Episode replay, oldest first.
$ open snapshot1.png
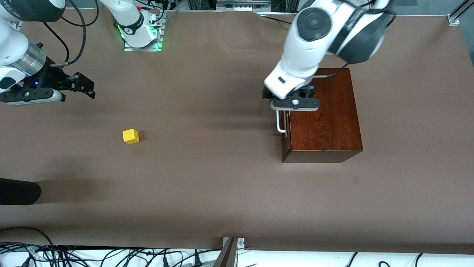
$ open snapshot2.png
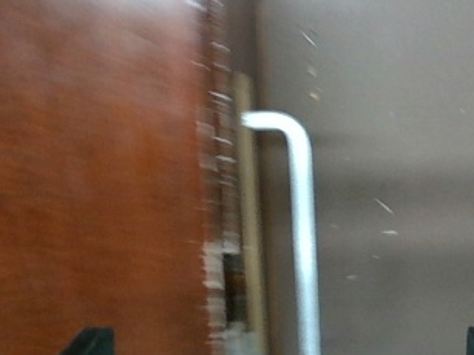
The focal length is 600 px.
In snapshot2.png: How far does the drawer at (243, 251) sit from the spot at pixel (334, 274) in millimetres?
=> 193 millimeters
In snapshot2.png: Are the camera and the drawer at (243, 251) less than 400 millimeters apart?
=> yes
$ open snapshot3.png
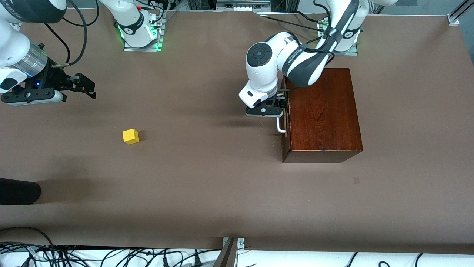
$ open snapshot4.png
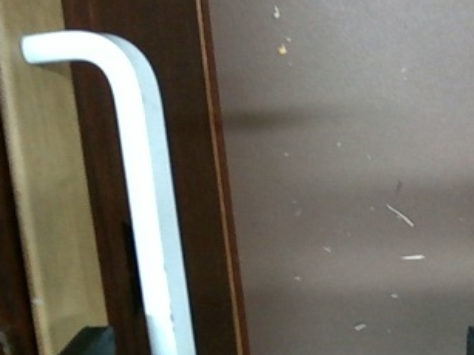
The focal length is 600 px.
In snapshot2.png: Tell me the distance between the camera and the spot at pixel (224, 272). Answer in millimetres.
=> 281 millimeters
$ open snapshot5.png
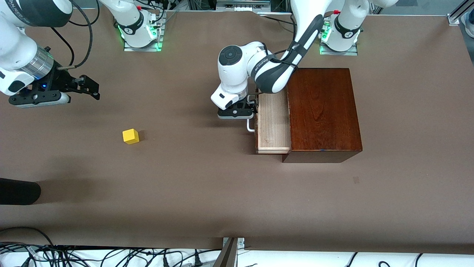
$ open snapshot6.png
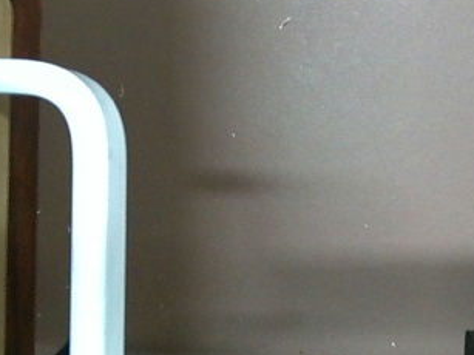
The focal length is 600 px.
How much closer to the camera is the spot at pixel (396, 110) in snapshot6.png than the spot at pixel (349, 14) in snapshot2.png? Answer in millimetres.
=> 181 millimeters
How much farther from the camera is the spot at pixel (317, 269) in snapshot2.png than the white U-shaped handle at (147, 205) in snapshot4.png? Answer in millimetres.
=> 329 millimeters
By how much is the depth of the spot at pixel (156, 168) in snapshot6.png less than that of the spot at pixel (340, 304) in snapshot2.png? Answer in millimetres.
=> 210 millimeters
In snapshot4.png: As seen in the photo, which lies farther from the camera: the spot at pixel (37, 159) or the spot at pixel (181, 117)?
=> the spot at pixel (181, 117)
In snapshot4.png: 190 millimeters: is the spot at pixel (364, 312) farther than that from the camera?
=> yes
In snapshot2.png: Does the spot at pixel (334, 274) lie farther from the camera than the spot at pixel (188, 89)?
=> yes
